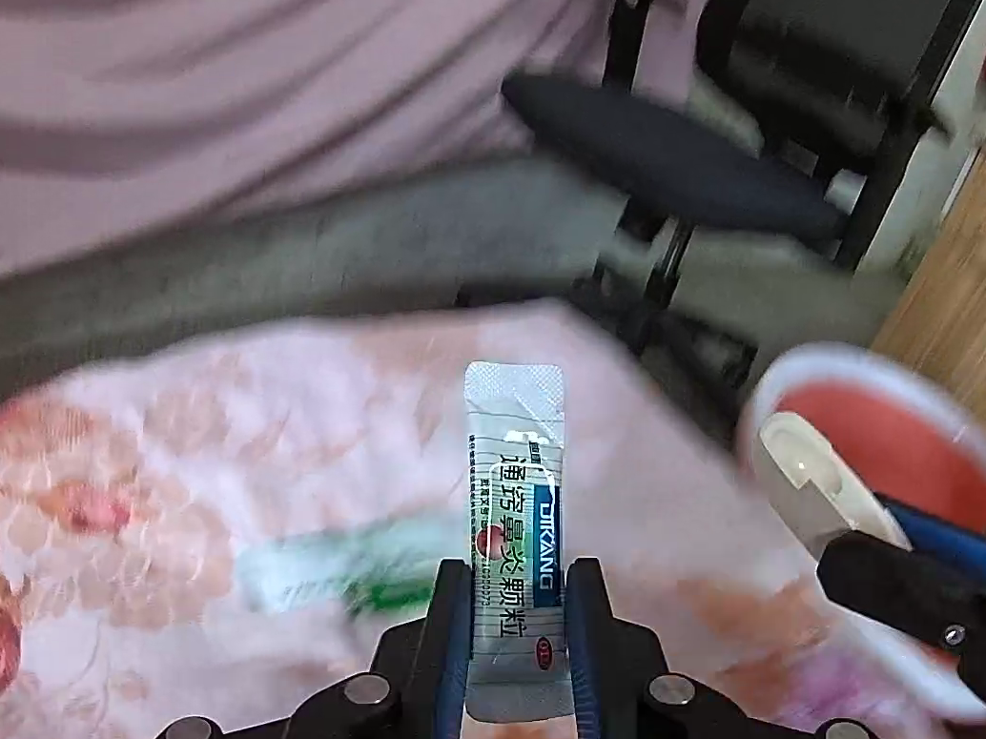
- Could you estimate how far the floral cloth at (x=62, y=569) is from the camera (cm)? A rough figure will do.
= 14
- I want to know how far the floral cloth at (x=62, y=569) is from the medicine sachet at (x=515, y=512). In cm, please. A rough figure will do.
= 14
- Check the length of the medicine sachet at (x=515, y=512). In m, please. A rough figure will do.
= 0.08
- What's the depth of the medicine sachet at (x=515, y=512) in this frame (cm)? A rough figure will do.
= 13
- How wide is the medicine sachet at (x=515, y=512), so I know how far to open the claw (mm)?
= 19
